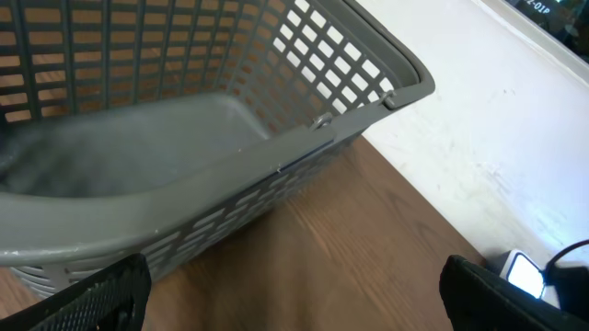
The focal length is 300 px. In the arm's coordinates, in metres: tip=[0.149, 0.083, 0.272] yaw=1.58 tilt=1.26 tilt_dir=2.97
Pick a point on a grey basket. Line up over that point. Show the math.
Grey basket: at (301, 56)
Spot straight below the gripper: below the picture
Gap right in the picture: about 0.063 m
Gap up in the picture: about 0.382 m
Picture right, in the arm's axes = (cos(yaw), sin(yaw)) = (cos(1.58), sin(1.58)) = (-0.009, 1.000)
Picture up, in the arm's axes = (-sin(yaw), cos(yaw)) = (-1.000, -0.009)
Move = gap right * picture right + gap up * picture up = 0.063 * (-0.009, 1.000) + 0.382 * (-1.000, -0.009) = (-0.383, 0.060) m
Target = tip + move = (0.149, 0.083) + (-0.383, 0.060) = (-0.234, 0.143) m
Distance to move = sqrt((-0.383)^2 + 0.060^2) = 0.388 m
Lined up already (within 0.02 m)? 0.388 >= 0.02, so no
